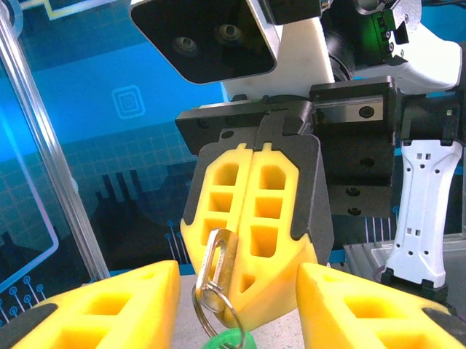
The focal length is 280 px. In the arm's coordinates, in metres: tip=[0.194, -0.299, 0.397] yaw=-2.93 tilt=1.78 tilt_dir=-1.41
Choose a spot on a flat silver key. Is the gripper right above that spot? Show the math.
Flat silver key: at (223, 254)
Where the gripper would land: (236, 278)
Error right in the picture ≈ -0.002 m
Error up in the picture ≈ -0.001 m
Picture right, in the arm's axes = (cos(yaw), sin(yaw)) = (cos(-2.93), sin(-2.93)) = (-0.978, -0.210)
Picture up, in the arm's axes = (-sin(yaw), cos(yaw)) = (0.210, -0.978)
Move = error right × picture right + error up × picture up = -0.002 × (-0.978, -0.210) + (-0.001) × (0.210, -0.978) = (0.002, 0.001) m
Target = tip + move = (0.194, -0.299) + (0.002, 0.001) = (0.196, -0.298) m
Distance to move = √(0.002² + 0.001²) = 0.002 m
Lined up (within 0.02 m)? 0.002 < 0.02, so yes
